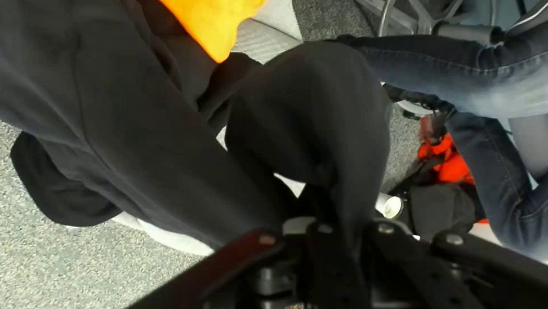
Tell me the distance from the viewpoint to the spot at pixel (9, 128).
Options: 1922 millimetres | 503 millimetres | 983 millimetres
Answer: 983 millimetres
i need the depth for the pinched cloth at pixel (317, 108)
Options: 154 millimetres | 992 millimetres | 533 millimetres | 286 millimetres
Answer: 154 millimetres
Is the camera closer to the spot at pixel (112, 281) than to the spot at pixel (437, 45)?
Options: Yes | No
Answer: No
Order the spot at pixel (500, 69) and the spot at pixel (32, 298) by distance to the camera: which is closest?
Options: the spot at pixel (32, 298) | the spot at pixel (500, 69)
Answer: the spot at pixel (500, 69)
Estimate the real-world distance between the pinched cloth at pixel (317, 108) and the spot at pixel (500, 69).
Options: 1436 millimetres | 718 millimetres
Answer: 718 millimetres
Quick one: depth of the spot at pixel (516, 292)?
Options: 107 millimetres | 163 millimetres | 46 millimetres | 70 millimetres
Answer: 107 millimetres
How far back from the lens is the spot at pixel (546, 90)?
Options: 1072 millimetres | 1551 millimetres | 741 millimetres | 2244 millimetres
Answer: 741 millimetres
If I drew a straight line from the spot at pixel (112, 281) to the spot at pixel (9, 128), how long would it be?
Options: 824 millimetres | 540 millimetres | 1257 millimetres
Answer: 540 millimetres
